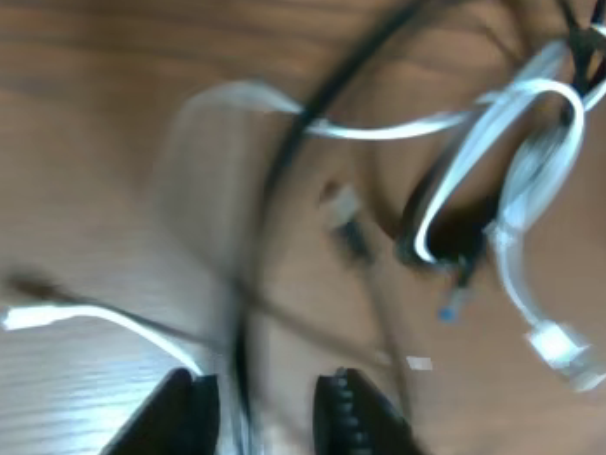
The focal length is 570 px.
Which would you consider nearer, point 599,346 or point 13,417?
point 13,417

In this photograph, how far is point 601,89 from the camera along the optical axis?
29.9 cm

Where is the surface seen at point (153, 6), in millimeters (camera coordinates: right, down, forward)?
(-61, -90, 223)

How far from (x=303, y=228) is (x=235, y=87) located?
0.068 metres

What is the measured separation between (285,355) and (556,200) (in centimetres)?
15.9

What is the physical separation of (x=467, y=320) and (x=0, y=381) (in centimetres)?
20.9

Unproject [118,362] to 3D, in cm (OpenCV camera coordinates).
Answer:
(-7.6, 5.5, 22.9)

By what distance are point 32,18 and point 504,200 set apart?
0.228m

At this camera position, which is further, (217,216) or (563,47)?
(563,47)

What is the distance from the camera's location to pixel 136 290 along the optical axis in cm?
23.0

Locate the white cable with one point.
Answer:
(525, 150)

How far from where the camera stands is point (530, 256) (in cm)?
29.1

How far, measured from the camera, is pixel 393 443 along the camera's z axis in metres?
0.070

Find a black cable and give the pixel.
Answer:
(363, 51)

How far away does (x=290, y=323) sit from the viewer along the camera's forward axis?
0.827 feet

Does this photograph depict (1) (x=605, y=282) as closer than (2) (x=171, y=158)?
No

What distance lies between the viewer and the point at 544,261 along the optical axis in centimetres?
29.4

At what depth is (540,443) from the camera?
301 mm

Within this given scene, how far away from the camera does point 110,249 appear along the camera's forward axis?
225 millimetres
